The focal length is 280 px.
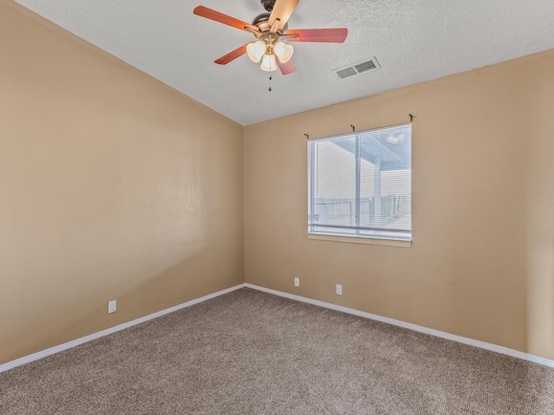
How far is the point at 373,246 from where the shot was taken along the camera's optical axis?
128 inches

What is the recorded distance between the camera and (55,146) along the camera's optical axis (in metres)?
2.57

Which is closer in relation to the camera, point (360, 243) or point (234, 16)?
point (234, 16)

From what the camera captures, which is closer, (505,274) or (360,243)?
(505,274)

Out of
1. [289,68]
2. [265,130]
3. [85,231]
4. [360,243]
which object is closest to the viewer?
[289,68]

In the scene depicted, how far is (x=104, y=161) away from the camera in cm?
291

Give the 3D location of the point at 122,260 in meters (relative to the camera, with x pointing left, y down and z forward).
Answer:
(1.70, 0.58, 3.06)

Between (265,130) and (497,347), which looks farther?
(265,130)

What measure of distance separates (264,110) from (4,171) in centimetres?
283

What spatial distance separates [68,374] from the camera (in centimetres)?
220

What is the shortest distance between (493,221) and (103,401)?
3.45 metres

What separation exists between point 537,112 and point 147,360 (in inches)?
155

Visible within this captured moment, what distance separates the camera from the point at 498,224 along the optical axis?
255 centimetres

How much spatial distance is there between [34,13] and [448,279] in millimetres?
4534

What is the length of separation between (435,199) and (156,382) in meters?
2.99

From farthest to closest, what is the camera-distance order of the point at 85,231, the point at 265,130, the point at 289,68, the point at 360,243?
the point at 265,130 > the point at 360,243 > the point at 85,231 > the point at 289,68

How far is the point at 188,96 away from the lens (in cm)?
367

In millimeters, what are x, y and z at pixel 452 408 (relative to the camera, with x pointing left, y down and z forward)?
(-1144, 1317, 1844)

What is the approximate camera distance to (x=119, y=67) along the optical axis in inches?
119

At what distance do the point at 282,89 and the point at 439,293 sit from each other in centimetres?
278

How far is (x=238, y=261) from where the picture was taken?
4477mm

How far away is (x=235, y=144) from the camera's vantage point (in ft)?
14.5

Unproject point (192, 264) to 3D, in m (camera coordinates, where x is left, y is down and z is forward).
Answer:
(1.15, 0.77, 3.79)
